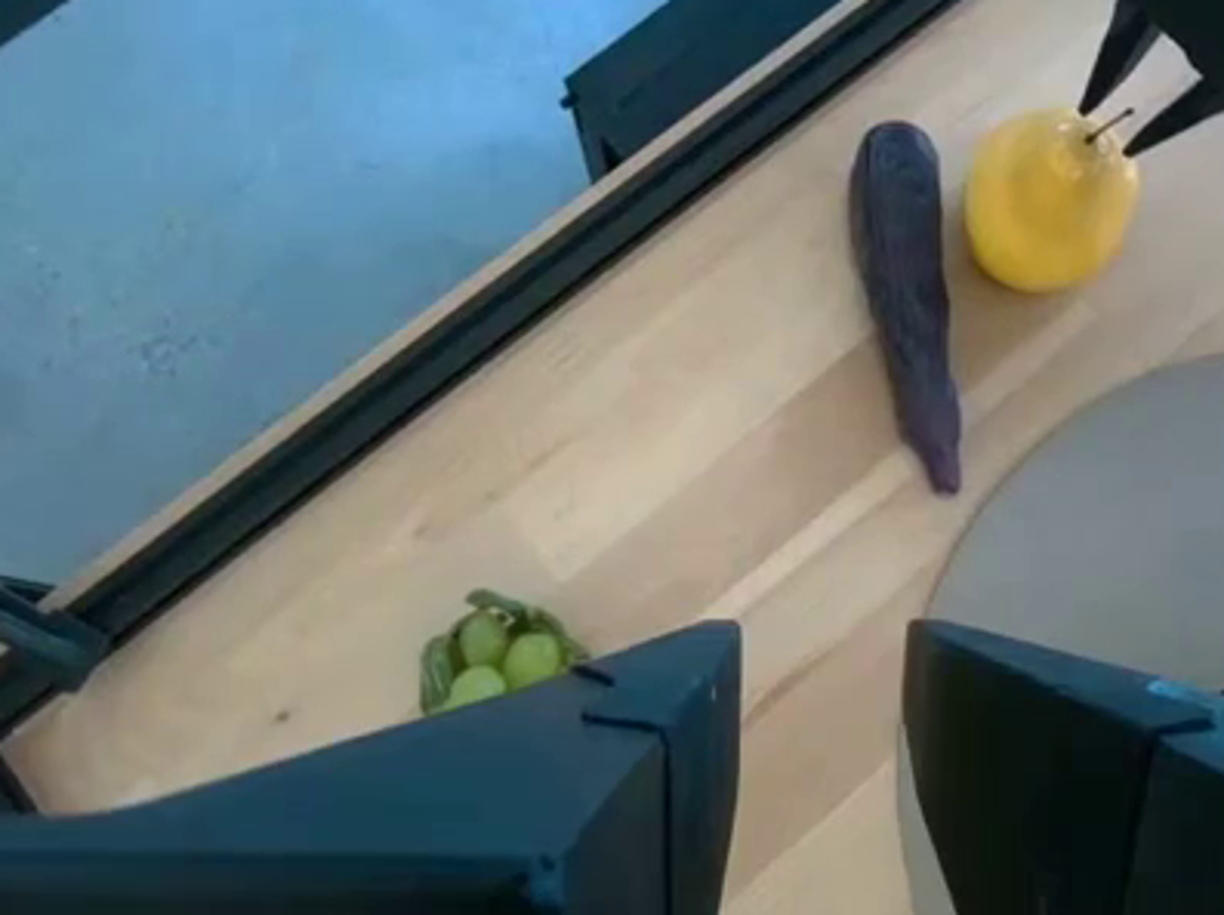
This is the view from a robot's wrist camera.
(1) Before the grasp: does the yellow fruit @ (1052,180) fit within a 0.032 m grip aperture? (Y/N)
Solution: N.
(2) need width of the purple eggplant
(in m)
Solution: 0.033 m.
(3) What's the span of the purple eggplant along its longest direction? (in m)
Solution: 0.146 m.
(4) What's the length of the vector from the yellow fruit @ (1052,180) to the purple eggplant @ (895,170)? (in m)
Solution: 0.070 m.
